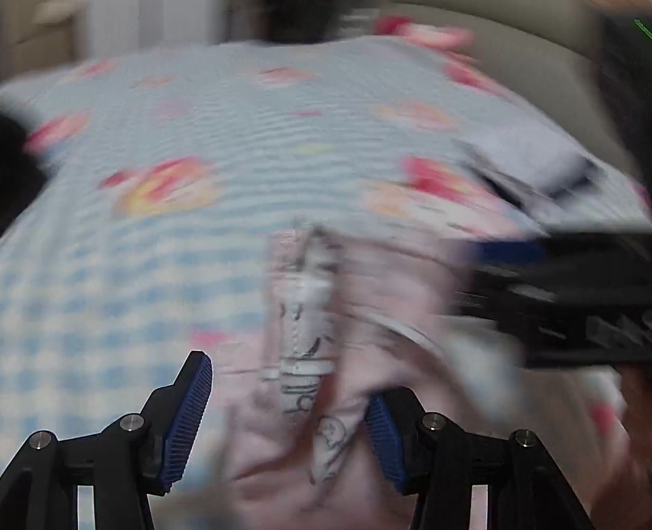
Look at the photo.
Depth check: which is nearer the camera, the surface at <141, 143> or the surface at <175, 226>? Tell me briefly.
That would be the surface at <175, 226>.
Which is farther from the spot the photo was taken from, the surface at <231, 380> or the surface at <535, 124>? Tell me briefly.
I think the surface at <535, 124>.
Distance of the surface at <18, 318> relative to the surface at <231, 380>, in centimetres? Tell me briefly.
They're about 14.5 centimetres apart.
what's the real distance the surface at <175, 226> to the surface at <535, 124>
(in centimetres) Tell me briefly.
55.0 centimetres
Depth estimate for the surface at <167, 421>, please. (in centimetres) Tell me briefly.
Approximately 6.9 centimetres.
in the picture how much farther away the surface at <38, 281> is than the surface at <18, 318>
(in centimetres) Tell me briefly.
It's 2.5 centimetres farther away.
